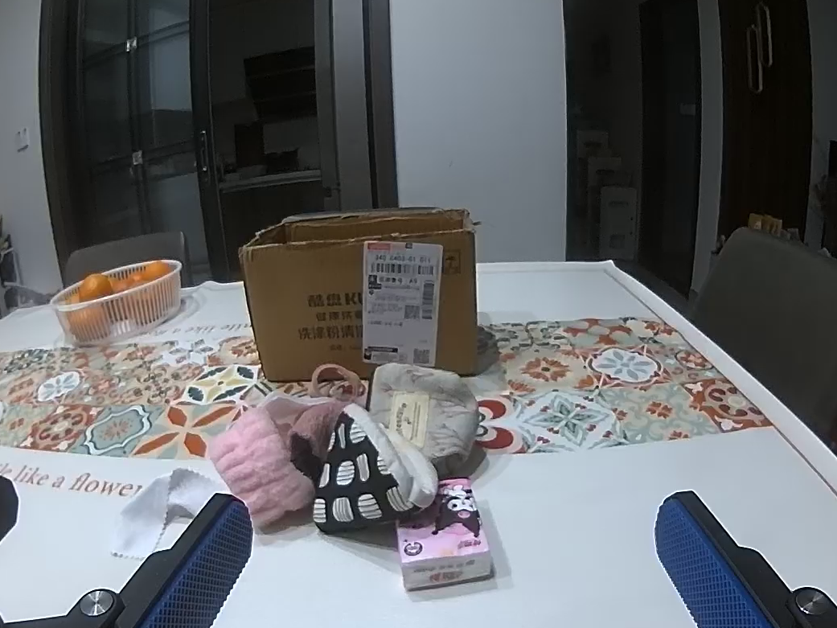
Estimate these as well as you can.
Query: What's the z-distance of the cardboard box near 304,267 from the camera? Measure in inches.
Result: 18.1 in
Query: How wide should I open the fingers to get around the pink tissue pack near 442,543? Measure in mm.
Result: 50 mm
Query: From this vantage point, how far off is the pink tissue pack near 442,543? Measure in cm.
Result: 27.1 cm
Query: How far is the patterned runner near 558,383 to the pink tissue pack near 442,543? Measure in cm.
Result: 26.5 cm
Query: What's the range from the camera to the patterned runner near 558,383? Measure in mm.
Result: 497 mm
